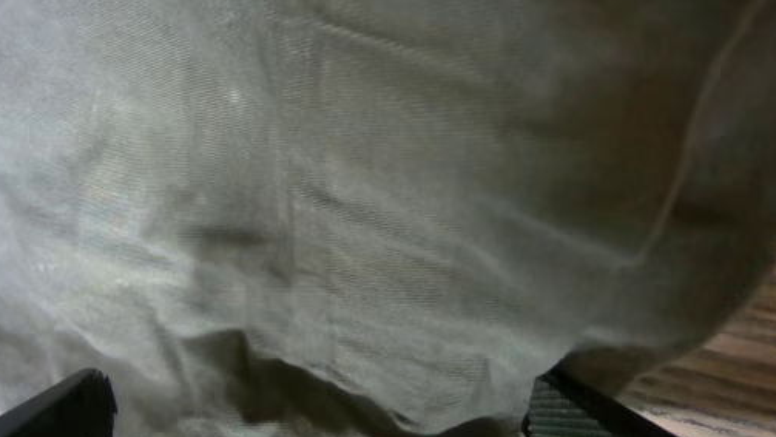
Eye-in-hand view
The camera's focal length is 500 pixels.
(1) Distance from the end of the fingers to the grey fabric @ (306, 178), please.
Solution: around 0.042 m
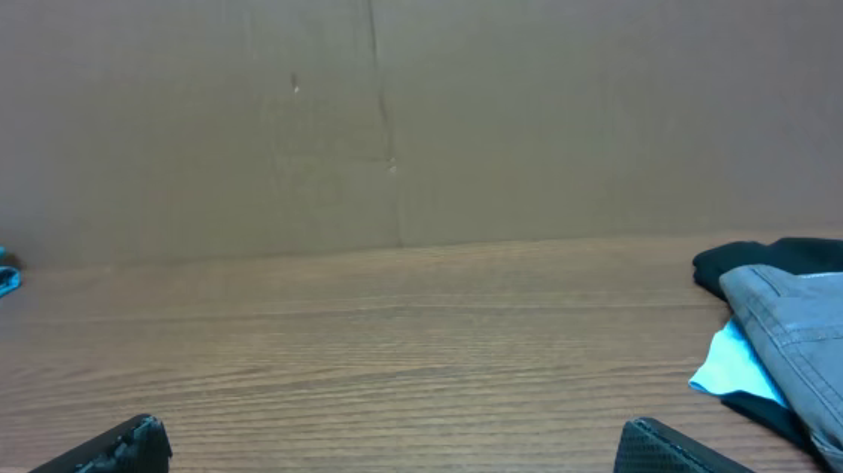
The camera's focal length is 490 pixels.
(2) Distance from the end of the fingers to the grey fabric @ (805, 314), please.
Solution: around 0.373 m
